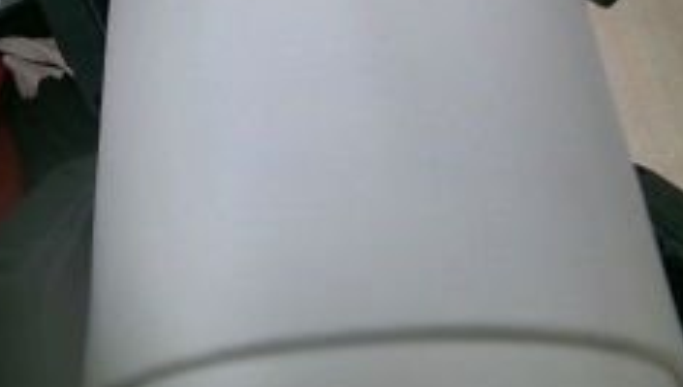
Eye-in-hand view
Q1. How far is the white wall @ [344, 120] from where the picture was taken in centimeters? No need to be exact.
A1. ~6 centimeters

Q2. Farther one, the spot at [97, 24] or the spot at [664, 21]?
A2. the spot at [664, 21]

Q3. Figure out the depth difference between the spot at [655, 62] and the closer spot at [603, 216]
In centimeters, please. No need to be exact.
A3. ~10 centimeters

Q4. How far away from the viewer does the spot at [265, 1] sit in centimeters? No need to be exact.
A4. ~6 centimeters

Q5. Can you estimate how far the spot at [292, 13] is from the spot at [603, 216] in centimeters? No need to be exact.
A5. ~3 centimeters

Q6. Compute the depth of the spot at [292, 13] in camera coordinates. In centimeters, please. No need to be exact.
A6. ~6 centimeters

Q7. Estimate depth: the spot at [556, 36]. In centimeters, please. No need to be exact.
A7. ~7 centimeters

